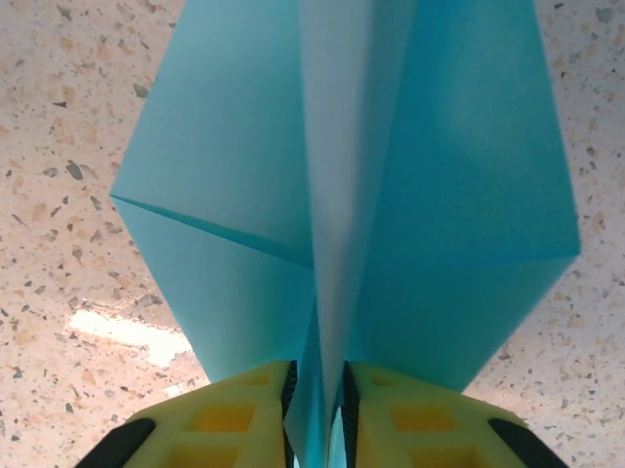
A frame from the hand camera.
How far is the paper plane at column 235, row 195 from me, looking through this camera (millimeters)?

Approx. 95 millimeters.

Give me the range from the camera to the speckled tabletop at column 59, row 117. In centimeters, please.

Approx. 9.3 centimeters.

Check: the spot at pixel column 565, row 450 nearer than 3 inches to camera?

No.

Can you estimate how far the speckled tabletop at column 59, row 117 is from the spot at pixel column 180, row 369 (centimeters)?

Approx. 7.3 centimeters.

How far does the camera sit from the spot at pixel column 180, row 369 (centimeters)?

Approx. 10.8 centimeters.

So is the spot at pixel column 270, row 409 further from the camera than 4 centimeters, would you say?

Yes.

